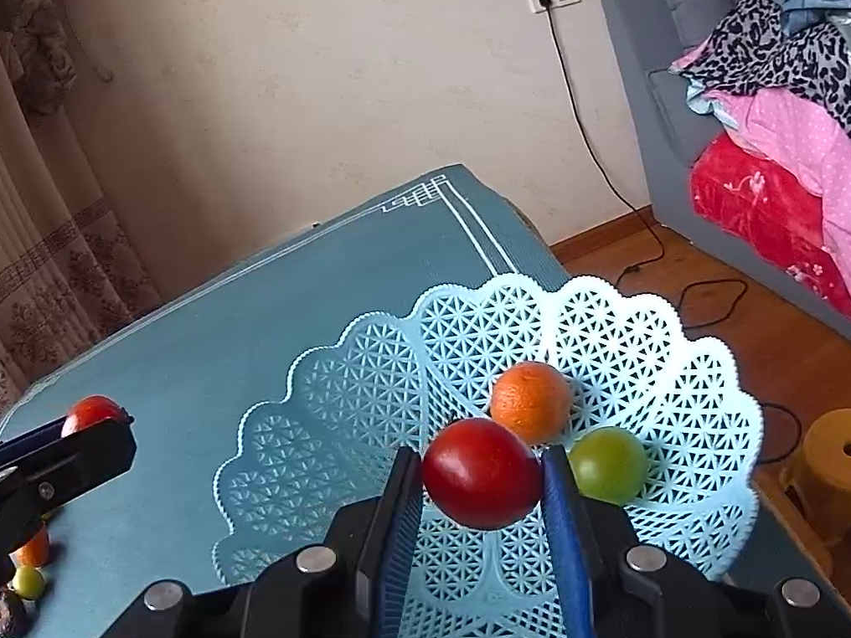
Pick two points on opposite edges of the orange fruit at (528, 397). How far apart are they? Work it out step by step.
Actual span ≈ 3.9 cm
Opposite edges: (499, 376), (568, 426)
Span in pixels = √((568 - 499)² + (426 - 376)²) = 85 px
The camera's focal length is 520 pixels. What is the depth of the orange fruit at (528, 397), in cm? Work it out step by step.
Depth = focal length × actual span / span in pixels = 520 × 3.9 / 85 = 23.9 cm
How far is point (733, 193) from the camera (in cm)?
127.5
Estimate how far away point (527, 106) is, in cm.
154.6
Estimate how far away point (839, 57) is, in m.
0.756
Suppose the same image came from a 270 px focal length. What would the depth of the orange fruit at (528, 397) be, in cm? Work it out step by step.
Depth = focal length × actual span / span in pixels = 270 × 3.9 / 85 = 12.4 cm
